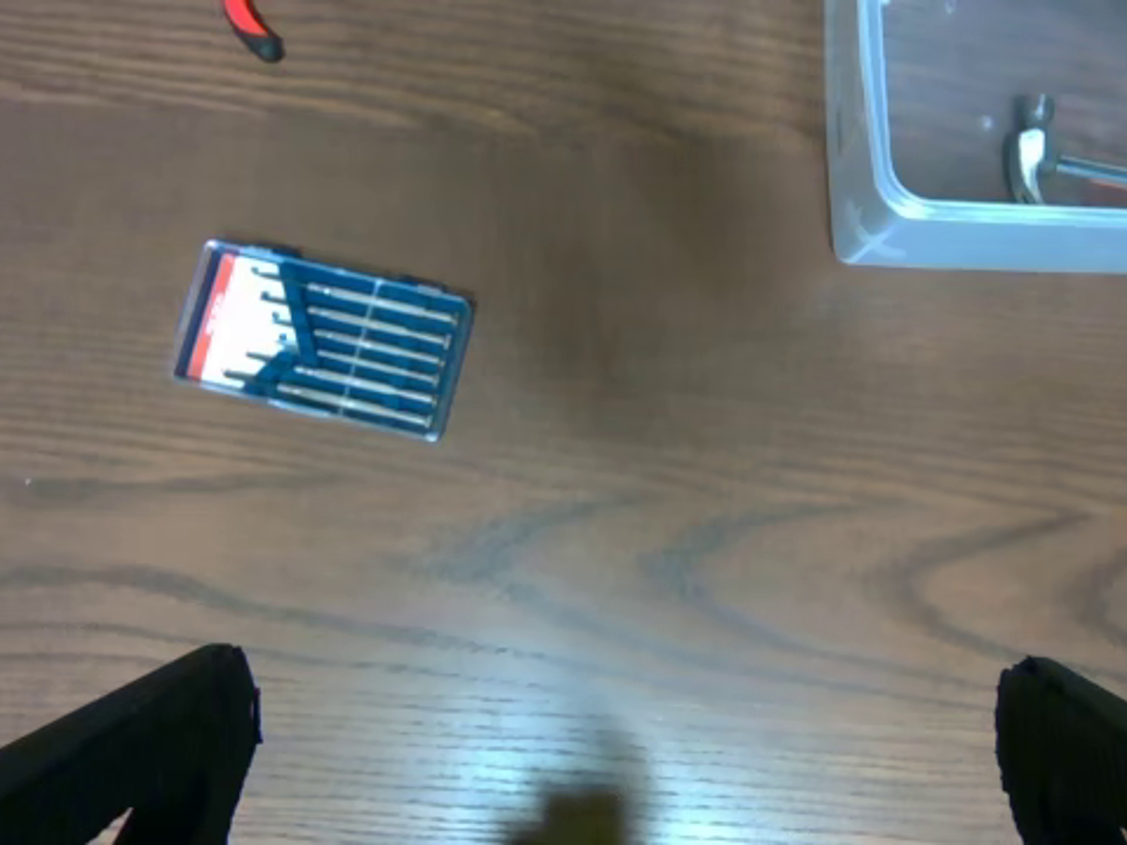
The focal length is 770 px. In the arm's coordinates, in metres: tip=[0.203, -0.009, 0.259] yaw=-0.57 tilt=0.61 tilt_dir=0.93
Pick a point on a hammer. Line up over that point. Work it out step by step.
Hammer: pixel (1036, 160)
Where the gripper would land: (598, 579)
Gap right in the picture ≈ 0.222 m
Gap up in the picture ≈ 0.213 m
Picture right, in the arm's axes = (cos(yaw), sin(yaw)) = (cos(-0.57), sin(-0.57)) = (0.842, -0.540)
Picture up, in the arm's axes = (-sin(yaw), cos(yaw)) = (0.540, 0.842)
Move = gap right × picture right + gap up × picture up = 0.222 × (0.842, -0.540) + 0.213 × (0.540, 0.842) = (0.302, 0.059) m
New position = tip + move = (0.203, -0.009) + (0.302, 0.059) = (0.505, 0.050) m
Length of the move = √(0.302² + 0.059²) = 0.308 m
Already lined up (within 0.02 m)? 0.308 ≥ 0.02, so no
